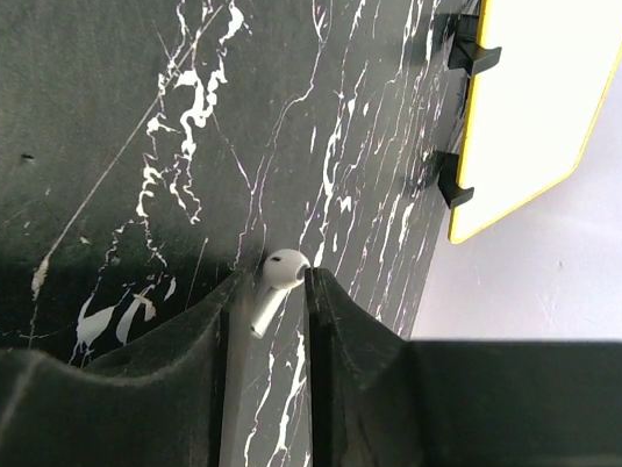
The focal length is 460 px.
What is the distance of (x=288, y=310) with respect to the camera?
199 mm

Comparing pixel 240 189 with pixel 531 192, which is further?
pixel 531 192

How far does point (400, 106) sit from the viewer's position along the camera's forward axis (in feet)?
0.930

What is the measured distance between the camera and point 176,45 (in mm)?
100

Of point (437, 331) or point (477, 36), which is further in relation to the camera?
point (437, 331)

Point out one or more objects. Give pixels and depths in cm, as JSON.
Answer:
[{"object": "earbud", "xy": [279, 271], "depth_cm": 16.4}, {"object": "black marbled table", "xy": [101, 115], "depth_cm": 8.7}]

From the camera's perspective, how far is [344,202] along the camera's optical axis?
231 mm

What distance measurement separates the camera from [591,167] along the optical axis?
23.59 inches

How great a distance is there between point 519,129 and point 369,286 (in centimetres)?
25.3

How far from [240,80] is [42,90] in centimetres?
5.9

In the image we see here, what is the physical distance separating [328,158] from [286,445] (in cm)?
15.3

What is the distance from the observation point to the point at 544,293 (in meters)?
0.593

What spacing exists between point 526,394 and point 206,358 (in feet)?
0.190

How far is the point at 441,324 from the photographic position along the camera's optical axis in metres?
0.628

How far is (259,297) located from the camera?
0.168 m

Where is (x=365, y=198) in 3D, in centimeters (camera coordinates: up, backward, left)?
(2.0, -26.3, -3.1)

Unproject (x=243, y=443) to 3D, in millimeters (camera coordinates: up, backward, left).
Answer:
(-87, -190, 28)

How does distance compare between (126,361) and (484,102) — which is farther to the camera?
(484,102)
